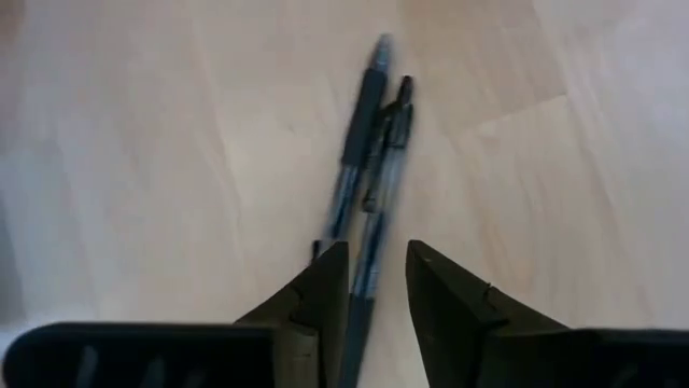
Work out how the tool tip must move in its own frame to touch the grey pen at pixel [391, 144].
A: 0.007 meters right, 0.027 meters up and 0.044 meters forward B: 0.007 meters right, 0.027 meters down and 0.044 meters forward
A: 0.007 meters right, 0.027 meters up and 0.044 meters forward
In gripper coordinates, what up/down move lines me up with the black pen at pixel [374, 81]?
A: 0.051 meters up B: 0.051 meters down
A: 0.051 meters up
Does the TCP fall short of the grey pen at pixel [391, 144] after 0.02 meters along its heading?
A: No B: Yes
B: Yes
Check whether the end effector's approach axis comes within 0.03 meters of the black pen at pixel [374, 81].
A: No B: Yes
A: No
